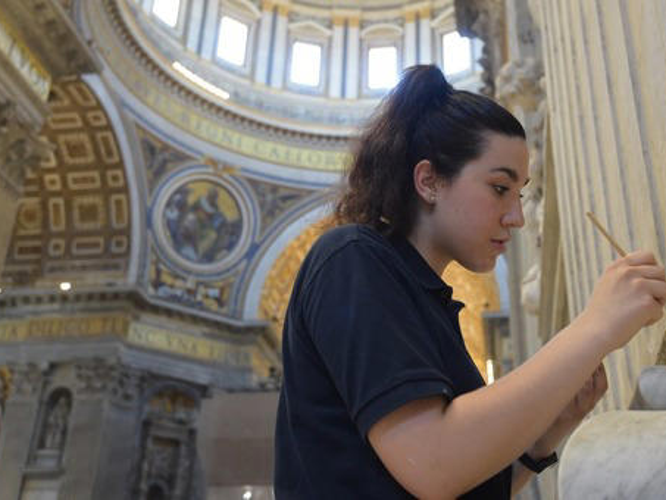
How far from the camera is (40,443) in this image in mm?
15116

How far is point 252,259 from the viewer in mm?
17972

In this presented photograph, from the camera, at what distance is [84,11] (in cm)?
1393

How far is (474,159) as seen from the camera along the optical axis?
117cm

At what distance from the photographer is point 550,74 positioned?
324 centimetres

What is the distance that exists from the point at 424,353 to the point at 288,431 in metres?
0.28

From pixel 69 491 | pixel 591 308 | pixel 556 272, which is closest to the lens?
pixel 591 308

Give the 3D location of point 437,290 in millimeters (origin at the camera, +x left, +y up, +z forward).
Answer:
(-161, -62, 1125)

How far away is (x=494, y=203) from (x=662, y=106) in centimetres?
36

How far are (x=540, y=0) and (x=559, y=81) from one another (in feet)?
3.34

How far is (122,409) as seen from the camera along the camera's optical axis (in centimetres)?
1534

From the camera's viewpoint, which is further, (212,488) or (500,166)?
(212,488)

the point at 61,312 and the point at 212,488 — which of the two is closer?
the point at 212,488

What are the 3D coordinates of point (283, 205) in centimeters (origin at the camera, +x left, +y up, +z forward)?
(124, 112, 1844)

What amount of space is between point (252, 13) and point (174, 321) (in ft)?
28.6

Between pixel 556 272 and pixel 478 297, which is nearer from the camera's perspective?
pixel 556 272

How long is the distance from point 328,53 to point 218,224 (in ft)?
20.1

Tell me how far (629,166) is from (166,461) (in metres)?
15.6

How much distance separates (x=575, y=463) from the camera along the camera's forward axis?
755 millimetres

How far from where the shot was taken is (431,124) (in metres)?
1.23

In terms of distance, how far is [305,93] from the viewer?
19.7m

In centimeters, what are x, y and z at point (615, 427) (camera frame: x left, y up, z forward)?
(-31, -19, 79)

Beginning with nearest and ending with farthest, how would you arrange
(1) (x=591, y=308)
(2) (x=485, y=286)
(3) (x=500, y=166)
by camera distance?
1. (1) (x=591, y=308)
2. (3) (x=500, y=166)
3. (2) (x=485, y=286)
